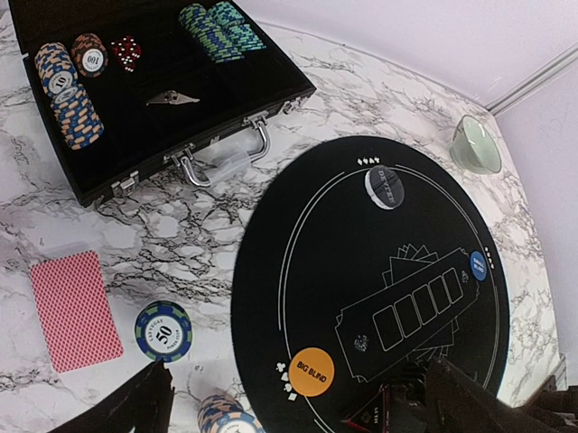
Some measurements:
Operator: Depth to the spot at (514, 308), please.
Robot: Approximately 0.459 metres.
Operator: depth from camera for the spot at (188, 408)
Robot: The camera is 0.217 metres from the spot at (188, 408).
Operator: Measure the spot at (492, 296) to the spot at (188, 408), straight line.
Robot: Best guess: 0.479 metres.
